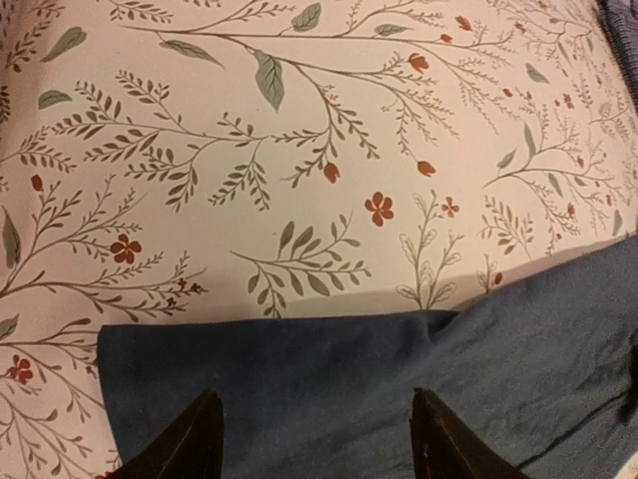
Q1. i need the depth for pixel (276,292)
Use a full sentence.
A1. Pixel (276,292) appears at a camera distance of 0.157 metres.

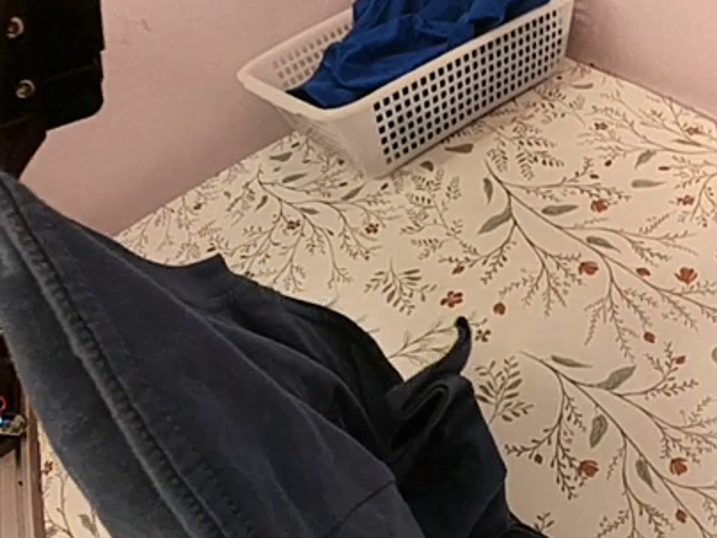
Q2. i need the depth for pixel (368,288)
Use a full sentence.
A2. Pixel (368,288) appears at a camera distance of 0.491 metres.

